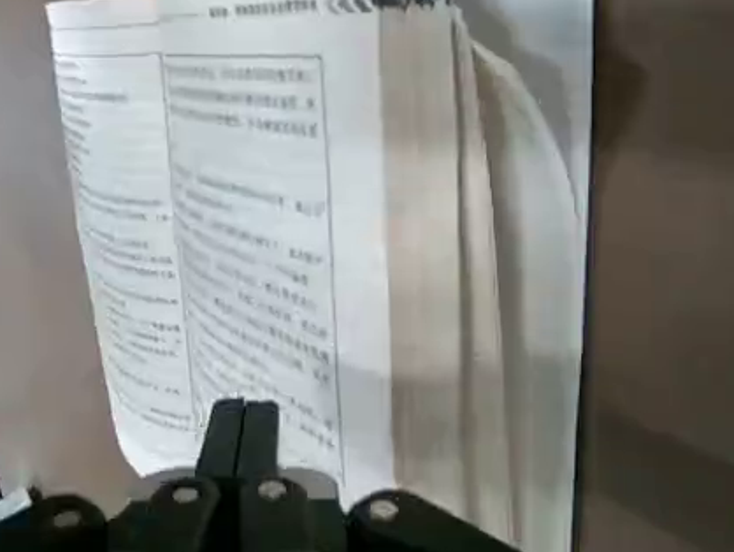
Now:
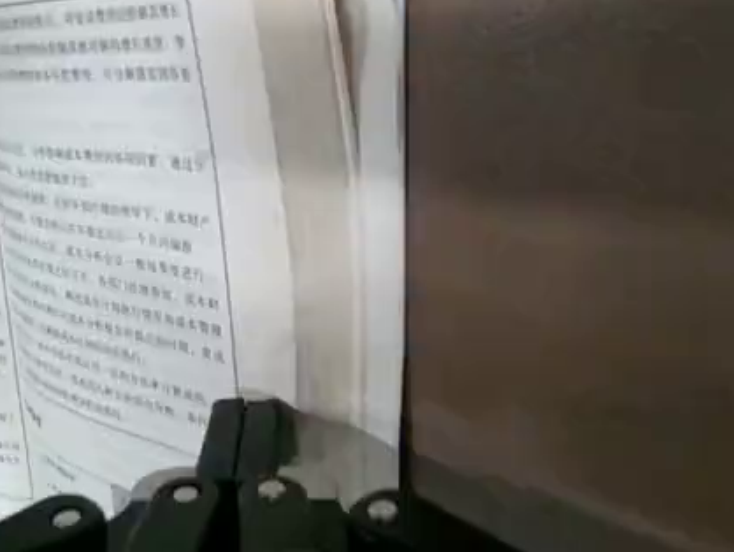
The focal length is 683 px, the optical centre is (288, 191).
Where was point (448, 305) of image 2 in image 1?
[613, 308]
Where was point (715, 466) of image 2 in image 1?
out of view
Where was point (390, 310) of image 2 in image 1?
[561, 310]
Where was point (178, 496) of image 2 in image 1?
on the gripper
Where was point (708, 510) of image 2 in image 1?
out of view
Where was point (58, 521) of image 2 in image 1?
on the gripper
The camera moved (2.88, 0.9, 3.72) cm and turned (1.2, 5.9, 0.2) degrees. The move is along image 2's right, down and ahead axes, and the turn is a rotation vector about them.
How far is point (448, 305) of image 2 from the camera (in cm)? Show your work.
Match in image 1: (613, 308)
Lens distortion: small
With the camera's turn undone = (613, 308) rotated by (-1.2, -5.9, -0.2) degrees = (532, 317)
Shift in x = 532 - 448 = 84 px
Pixels from centre = 532 - 288 = 244 px
Depth = (focal length · move right - pixels from centre · move ahead) / shift = (683 · 2.88 - 244 · 3.72) / 84 = (1967.04 - 907.68) / 84 = 1059.36 / 84 = 12.6 cm
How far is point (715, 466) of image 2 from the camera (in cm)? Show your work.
Match in image 1: out of view, so can't triangulate
Depth ≈ 9.2 cm
